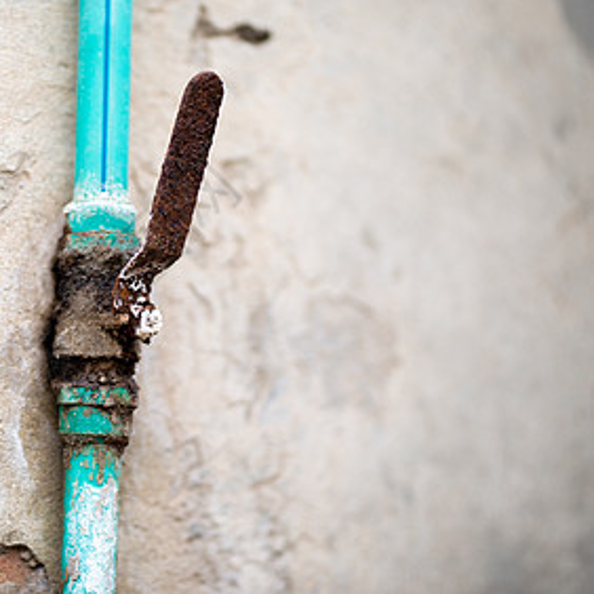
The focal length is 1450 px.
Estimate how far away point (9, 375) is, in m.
0.599
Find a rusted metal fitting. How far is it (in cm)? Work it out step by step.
Location: (171, 205)
Opposite edges: (133, 333), (211, 72)
Size in pixels = √((211 - 133)² + (333 - 72)²) = 272 px
Real size ≈ 10.5 cm
Depth = focal length · real size / size in pixels = 1450 · 10.5 / 272 = 56.0 cm
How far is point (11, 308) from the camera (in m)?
0.604
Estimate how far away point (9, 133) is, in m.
0.616
